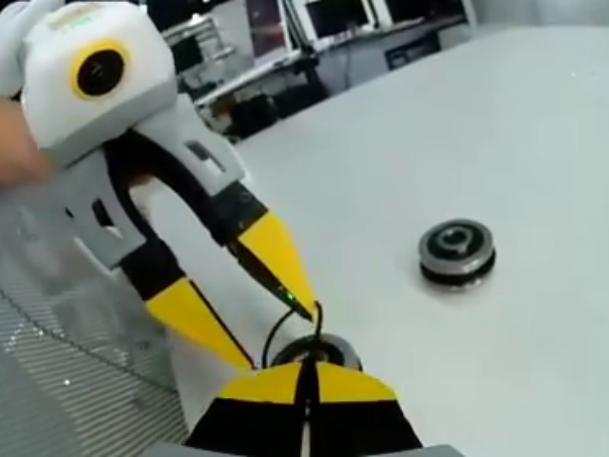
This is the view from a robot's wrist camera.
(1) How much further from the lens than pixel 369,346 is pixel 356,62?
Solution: 180.4 centimeters
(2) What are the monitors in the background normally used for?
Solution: They are normally used for displaying images and information from a computer.
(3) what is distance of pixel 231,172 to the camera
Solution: 15.4 centimeters
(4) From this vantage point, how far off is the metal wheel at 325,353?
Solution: 14.4 centimeters
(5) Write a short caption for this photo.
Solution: Two robot grippers with yellow-tipped fingers work on a round part at a white table.
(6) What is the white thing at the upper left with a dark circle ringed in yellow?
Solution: It is part of a robot arm, just above its two-fingered gripper.
